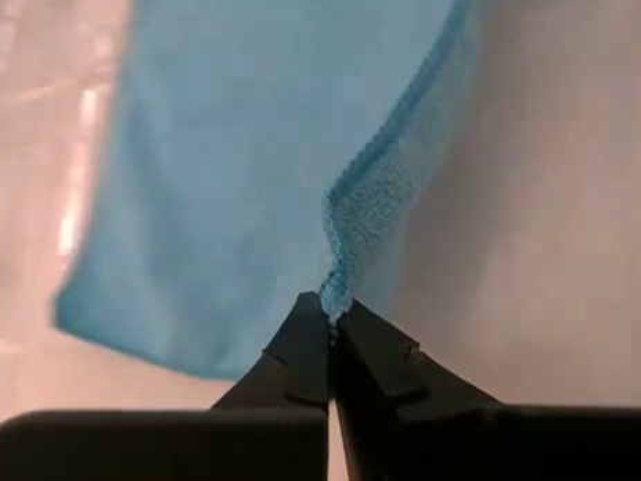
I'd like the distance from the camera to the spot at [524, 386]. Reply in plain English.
The camera is 0.182 meters from the spot at [524, 386].
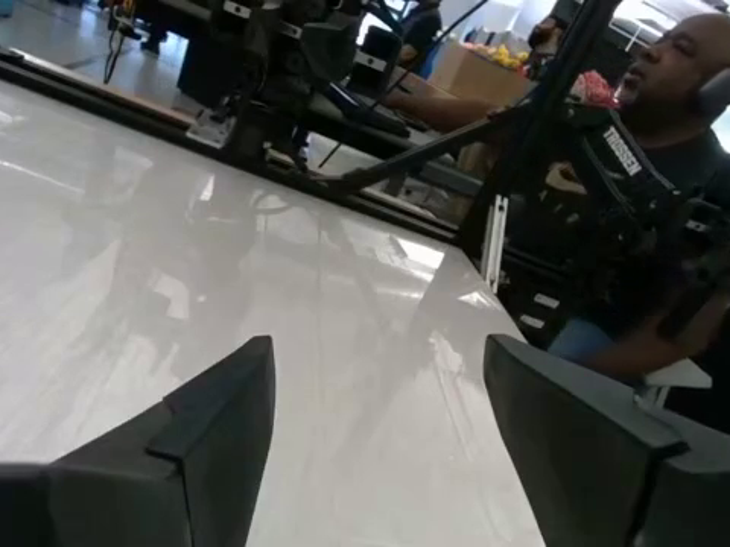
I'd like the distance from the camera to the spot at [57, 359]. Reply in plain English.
The camera is 0.266 meters from the spot at [57, 359].
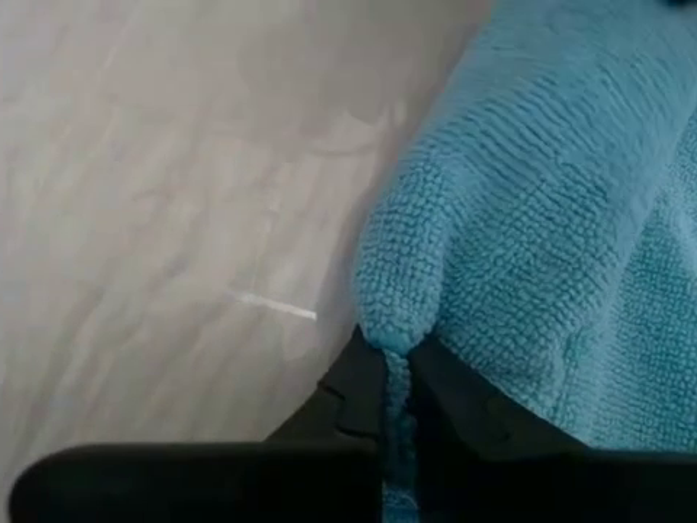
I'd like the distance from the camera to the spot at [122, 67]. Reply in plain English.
The camera is 0.111 meters from the spot at [122, 67].
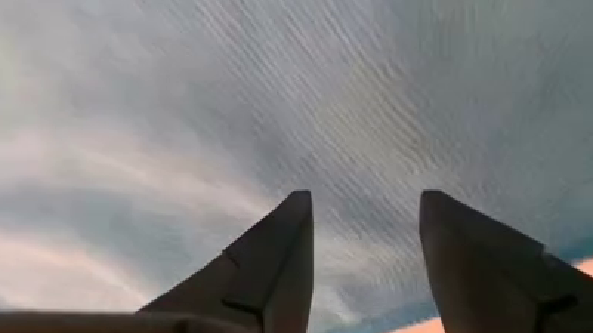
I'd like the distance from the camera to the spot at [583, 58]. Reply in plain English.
The camera is 0.098 meters from the spot at [583, 58].
